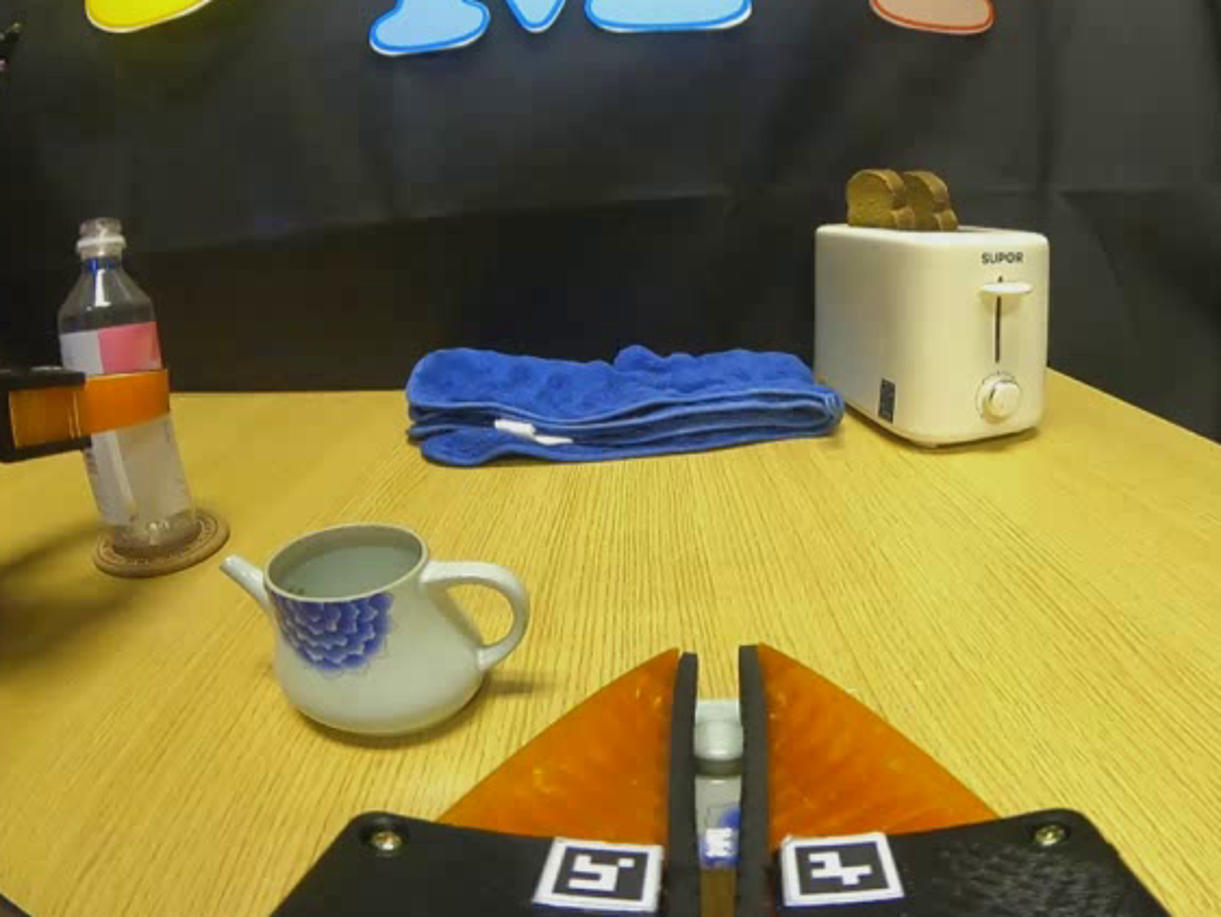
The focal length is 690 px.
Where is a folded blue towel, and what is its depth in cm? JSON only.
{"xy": [620, 400], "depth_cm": 53.1}
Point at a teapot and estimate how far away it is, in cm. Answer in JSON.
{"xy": [381, 633], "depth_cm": 17.6}
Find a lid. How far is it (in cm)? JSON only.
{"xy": [720, 742], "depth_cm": 10.1}
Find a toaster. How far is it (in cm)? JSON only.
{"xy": [935, 329], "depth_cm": 45.6}
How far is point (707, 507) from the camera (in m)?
0.40
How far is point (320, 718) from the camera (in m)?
0.17
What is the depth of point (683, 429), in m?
0.52
